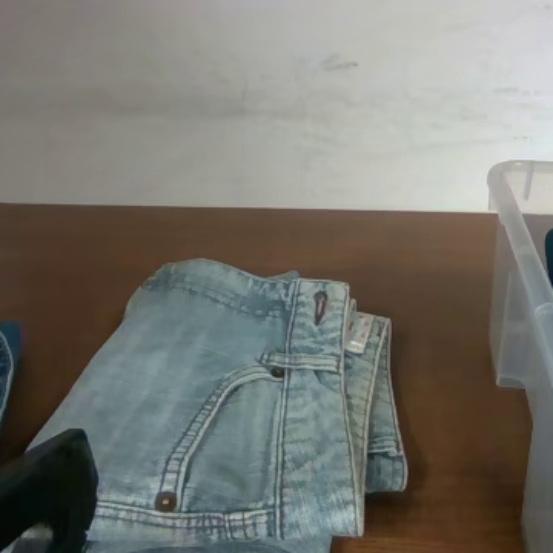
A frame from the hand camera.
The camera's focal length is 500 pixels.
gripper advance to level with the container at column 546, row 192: 27.9 cm
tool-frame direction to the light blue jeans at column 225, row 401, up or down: Down
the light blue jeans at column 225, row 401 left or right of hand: Left
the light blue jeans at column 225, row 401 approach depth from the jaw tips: 16.4 cm
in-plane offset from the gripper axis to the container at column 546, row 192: Right by 14.8 cm / down by 3.0 cm
